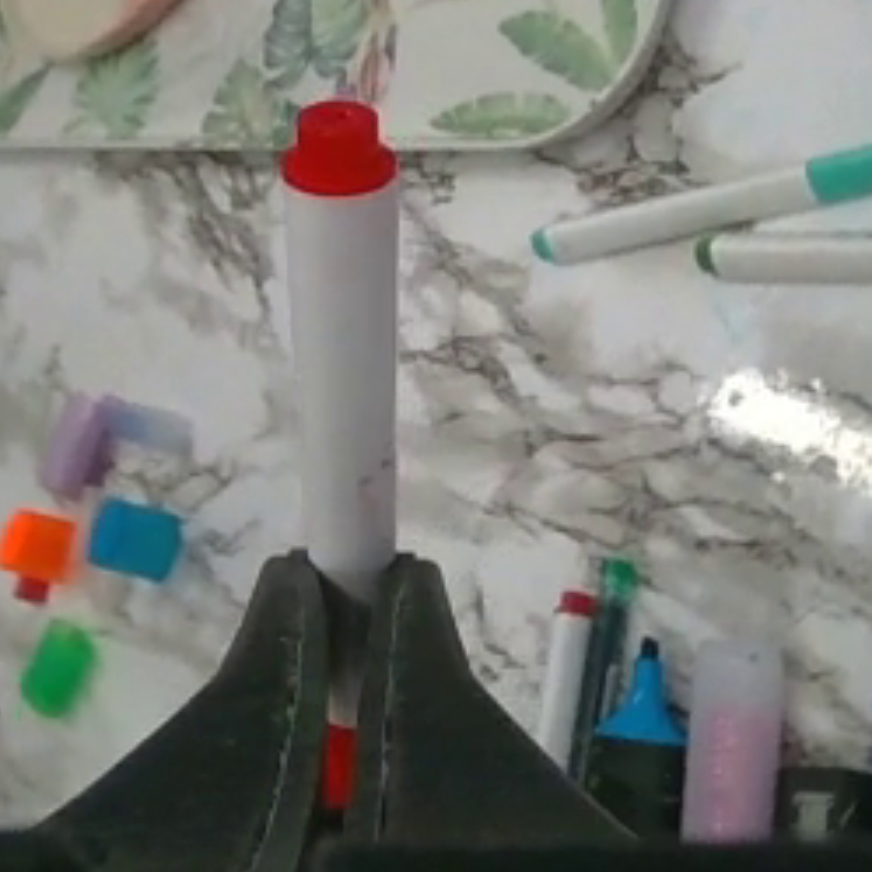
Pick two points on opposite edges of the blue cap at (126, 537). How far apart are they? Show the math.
Actual size ≈ 3.4 cm
Edge pixels: (93, 529), (181, 551)
Size in the image = √((181 − 93)² + (551 − 529)²) = 91 px
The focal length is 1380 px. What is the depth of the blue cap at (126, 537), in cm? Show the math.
Distance from the camera = focal length × actual size / size in the image = 1380 × 3.4 / 91 = 51.6 cm
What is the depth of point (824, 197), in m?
0.372
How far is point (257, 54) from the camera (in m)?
0.560
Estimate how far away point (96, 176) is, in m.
0.627
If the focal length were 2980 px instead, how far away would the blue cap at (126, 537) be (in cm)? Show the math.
Distance from the camera = focal length × actual size / size in the image = 2980 × 3.4 / 91 = 111.3 cm
